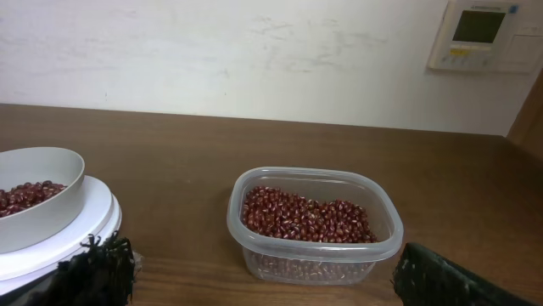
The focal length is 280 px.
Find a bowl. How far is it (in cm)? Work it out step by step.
Pixel: (293, 262)
Opposite edges: (227, 221), (402, 232)
Apparent size = √((402 − 227)² + (232 − 221)²) = 175 px
Physical size ≈ 15.6 cm
Distance = focal length × physical size / apparent size = 280 × 15.6 / 175 = 25.0 cm
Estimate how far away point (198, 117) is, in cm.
61.8
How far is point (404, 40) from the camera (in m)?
0.548
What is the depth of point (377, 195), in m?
0.290
